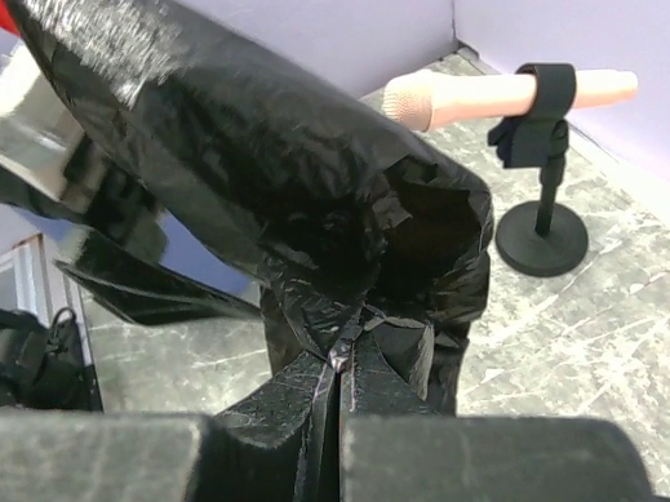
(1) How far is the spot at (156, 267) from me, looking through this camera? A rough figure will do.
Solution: That's 11 in.
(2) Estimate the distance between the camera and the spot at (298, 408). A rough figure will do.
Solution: The depth is 3 in.
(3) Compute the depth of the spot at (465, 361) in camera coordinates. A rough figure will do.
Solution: The camera is 22 in from the spot at (465, 361).
